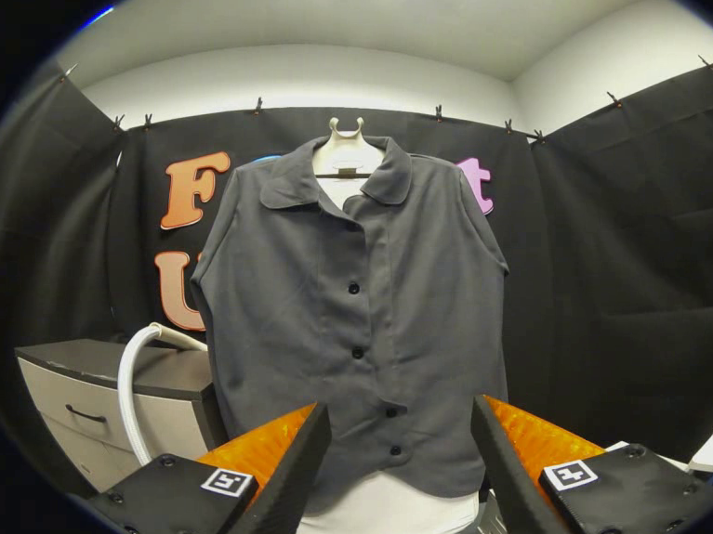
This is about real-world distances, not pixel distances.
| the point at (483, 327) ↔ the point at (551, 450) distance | 335 mm |
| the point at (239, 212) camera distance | 433 mm |
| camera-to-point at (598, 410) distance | 840 mm |
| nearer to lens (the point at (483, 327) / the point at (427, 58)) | The point at (483, 327) |
